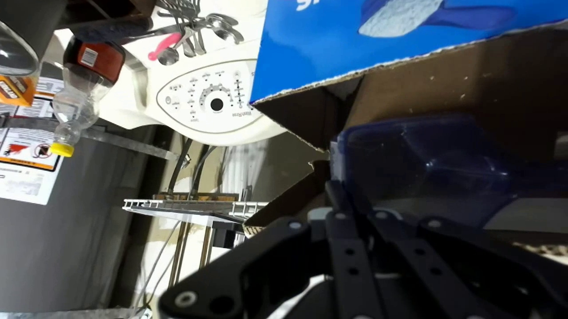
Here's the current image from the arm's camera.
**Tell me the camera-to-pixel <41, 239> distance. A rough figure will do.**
roughly 87 centimeters

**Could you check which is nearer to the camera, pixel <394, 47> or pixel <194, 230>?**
pixel <394, 47>

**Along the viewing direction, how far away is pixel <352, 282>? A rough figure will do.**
roughly 8 centimeters

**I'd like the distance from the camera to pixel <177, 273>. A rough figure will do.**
roughly 102 centimeters

